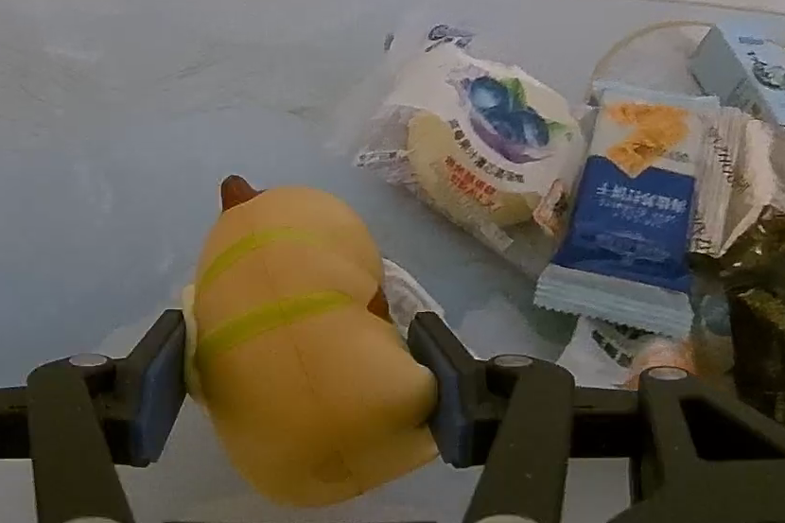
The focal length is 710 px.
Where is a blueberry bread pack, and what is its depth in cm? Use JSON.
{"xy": [474, 143], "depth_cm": 22.3}
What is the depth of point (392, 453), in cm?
11.5
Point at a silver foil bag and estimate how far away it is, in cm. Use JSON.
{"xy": [772, 247], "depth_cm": 20.1}
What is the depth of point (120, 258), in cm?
23.3
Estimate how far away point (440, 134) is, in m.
0.227
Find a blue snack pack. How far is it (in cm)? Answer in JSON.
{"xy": [630, 228], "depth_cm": 21.1}
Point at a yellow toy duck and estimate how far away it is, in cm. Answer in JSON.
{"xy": [299, 332], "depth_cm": 12.1}
